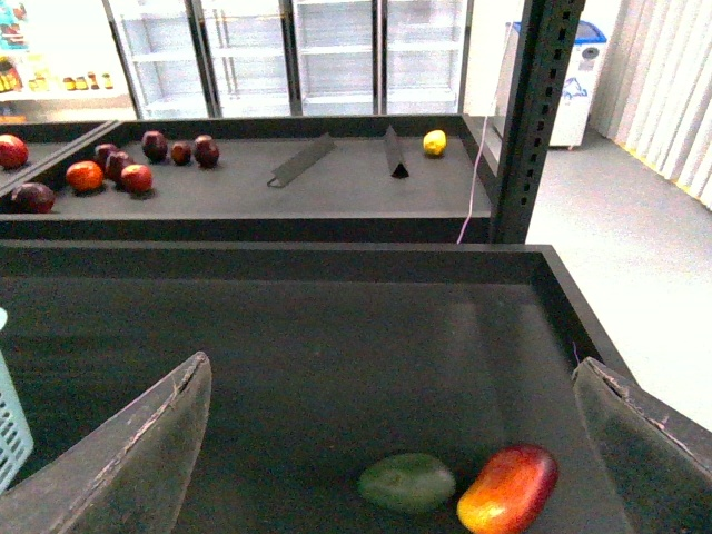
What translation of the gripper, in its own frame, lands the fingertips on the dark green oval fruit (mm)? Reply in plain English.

Relative to the jaws and in their own frame, the dark green oval fruit is 44 mm to the right, 334 mm down and 199 mm forward.

